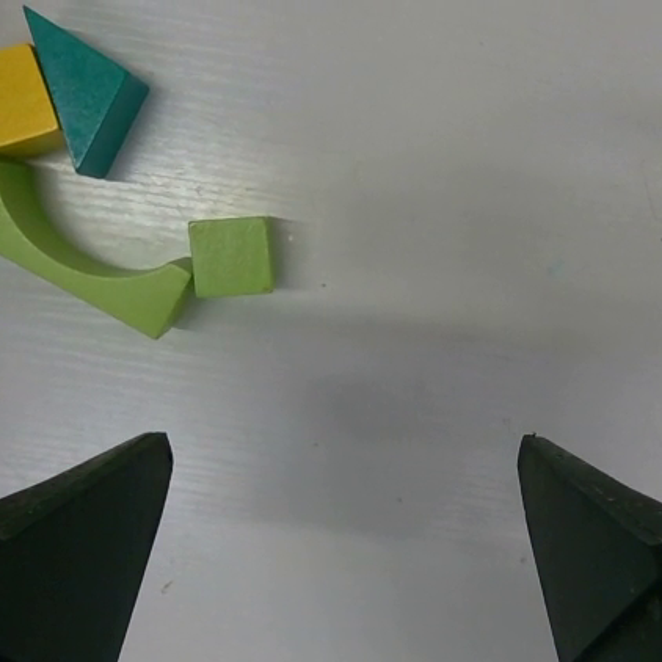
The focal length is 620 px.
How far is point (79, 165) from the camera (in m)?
0.183
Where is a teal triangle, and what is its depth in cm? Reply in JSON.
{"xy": [85, 96], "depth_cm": 17.9}
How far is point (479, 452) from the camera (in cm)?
24.2
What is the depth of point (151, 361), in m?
0.223
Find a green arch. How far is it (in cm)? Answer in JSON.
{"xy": [54, 259], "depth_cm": 18.9}
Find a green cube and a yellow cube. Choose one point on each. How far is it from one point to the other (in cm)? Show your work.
Green cube: at (231, 256), depth ≈ 19.3 cm
Yellow cube: at (5, 98), depth ≈ 17.7 cm
Difference across the image ≈ 7.7 cm
Depth difference = 19.3 - 17.7 = 1.6 cm
Total distance = √(difference across the image² + depth difference²) = √(7.7² + 1.6²) = 7.9 cm
